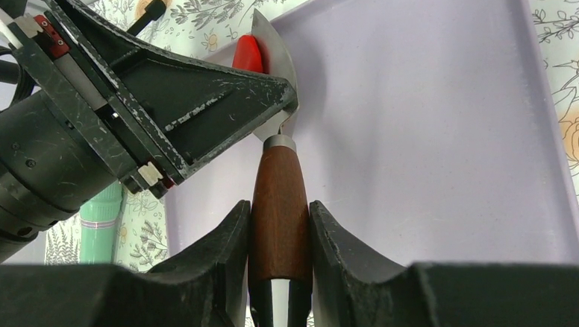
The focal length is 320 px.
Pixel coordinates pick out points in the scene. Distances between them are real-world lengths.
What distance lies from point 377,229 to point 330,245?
0.422 ft

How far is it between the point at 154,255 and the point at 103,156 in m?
0.244

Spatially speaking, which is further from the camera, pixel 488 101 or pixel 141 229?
pixel 141 229

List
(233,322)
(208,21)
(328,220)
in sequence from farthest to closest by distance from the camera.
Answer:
(208,21)
(328,220)
(233,322)

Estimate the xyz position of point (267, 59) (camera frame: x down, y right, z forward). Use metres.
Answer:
(-0.072, -0.015, 0.222)

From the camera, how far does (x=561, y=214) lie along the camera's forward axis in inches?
6.25

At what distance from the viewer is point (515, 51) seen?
17.3cm

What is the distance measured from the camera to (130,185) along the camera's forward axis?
0.464ft

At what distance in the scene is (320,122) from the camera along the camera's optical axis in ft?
0.776

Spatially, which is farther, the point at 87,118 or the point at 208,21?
the point at 208,21

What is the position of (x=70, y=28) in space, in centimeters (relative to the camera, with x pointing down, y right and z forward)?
(-5.8, -9.4, 13.6)

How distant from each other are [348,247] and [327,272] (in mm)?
15

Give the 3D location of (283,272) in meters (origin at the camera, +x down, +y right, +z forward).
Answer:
(0.036, -0.002, 0.104)

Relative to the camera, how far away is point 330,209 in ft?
0.751

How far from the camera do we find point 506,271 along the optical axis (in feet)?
0.112

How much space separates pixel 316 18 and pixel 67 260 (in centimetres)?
49.1

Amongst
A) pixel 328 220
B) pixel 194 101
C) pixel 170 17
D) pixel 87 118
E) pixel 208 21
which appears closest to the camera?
pixel 328 220

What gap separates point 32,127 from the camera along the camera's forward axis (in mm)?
139

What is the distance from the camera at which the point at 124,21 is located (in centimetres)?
40.7

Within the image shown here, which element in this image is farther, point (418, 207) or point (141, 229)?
point (141, 229)

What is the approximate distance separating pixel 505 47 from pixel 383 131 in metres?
0.078

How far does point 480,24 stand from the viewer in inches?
7.21

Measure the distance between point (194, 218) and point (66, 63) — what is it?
7.59 inches
